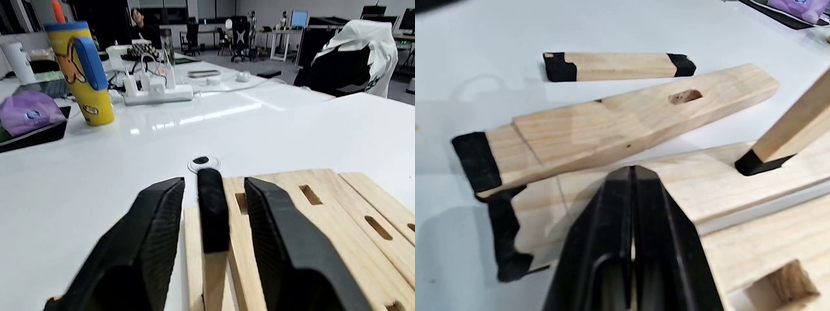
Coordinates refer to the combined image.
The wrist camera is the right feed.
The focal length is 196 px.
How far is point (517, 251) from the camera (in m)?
0.07
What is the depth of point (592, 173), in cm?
9.6
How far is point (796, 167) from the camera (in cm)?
12.1
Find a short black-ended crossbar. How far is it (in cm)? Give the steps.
Pixel: (617, 65)
Opposite edges: (544, 67), (696, 67)
Span in pixels = 696 - 544 = 152 px
Physical span ≈ 13.7 cm
Depth = focal length * physical span / span in pixels = 196 * 13.7 / 152 = 17.7 cm
